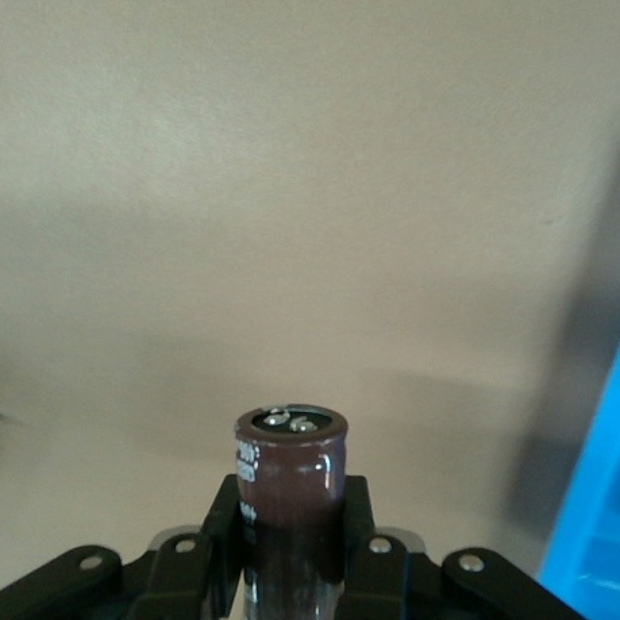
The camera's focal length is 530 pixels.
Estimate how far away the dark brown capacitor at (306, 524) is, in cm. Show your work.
True size ≈ 2.4 cm
Endpoints: (245, 524), (341, 524)
Apparent size = 341 - 245 = 96 px
Distance from the camera = focal length × true size / apparent size = 530 × 2.4 / 96 = 13.2 cm
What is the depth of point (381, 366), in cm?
25.4
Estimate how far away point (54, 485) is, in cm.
28.8
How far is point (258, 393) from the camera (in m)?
0.26
